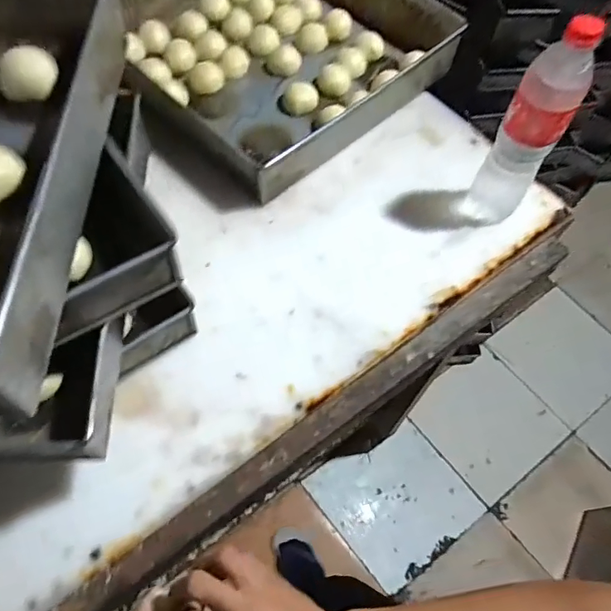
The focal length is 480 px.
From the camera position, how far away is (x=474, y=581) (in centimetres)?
119.5

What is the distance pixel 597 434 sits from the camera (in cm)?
145.7

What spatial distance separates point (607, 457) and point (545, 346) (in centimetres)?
42.3

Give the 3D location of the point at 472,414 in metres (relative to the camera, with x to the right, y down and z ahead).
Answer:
(0.512, 0.347, 1.472)

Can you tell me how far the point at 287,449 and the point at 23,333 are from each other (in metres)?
0.301

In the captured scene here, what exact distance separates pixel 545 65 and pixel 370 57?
346 millimetres

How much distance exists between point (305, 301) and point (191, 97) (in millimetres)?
375

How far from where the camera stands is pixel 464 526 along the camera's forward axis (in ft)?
4.217

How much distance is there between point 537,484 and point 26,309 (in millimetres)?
1478

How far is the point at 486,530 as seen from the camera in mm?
1283

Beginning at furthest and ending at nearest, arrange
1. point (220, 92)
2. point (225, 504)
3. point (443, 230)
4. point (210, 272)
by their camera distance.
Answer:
point (220, 92) > point (443, 230) > point (210, 272) > point (225, 504)

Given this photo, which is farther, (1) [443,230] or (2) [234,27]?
(2) [234,27]

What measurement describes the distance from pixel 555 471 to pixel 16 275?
5.043 feet

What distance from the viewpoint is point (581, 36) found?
0.517m

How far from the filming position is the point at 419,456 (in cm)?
139.0

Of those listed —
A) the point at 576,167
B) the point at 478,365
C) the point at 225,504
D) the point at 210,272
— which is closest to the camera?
the point at 225,504

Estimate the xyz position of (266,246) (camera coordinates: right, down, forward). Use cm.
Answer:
(-5.1, -6.8, 63.2)

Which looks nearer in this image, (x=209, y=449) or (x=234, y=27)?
(x=209, y=449)

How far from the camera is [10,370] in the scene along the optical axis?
267 millimetres

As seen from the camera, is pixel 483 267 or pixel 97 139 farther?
pixel 483 267

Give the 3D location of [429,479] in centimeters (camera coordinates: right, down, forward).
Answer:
(36.3, 51.8, 136.2)

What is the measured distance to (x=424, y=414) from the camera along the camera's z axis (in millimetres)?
1429

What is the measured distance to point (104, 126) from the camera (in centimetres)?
43.3
